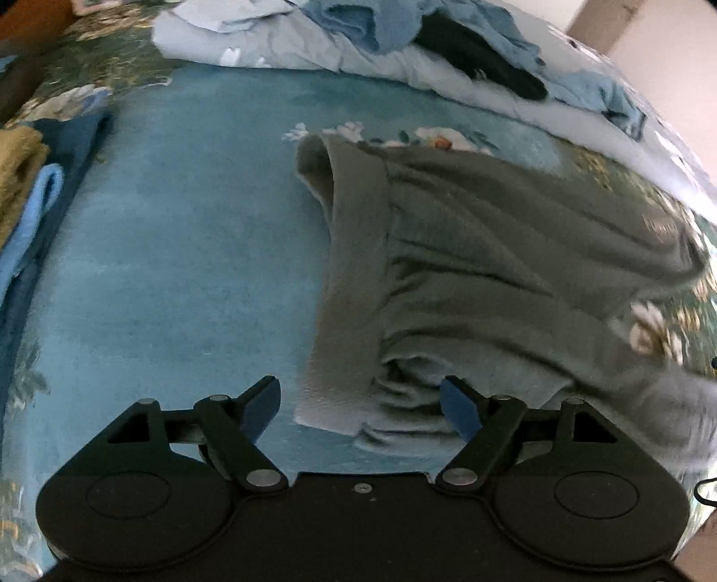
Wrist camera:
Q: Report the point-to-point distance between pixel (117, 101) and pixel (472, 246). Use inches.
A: around 18.2 inches
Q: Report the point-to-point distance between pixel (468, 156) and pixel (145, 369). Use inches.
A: around 13.6 inches
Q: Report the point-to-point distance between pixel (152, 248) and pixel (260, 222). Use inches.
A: around 3.7 inches
